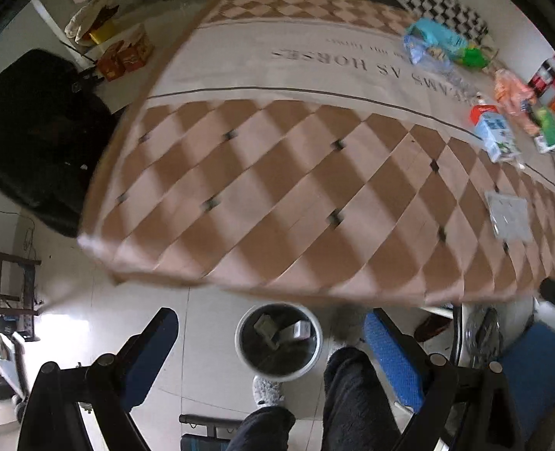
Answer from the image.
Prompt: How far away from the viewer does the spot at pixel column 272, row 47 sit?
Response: 30.0 cm

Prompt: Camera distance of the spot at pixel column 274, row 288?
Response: 22.5 cm

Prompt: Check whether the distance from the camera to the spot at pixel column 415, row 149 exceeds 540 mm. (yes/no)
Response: no

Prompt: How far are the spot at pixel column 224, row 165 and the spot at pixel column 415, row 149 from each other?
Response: 22.0 cm

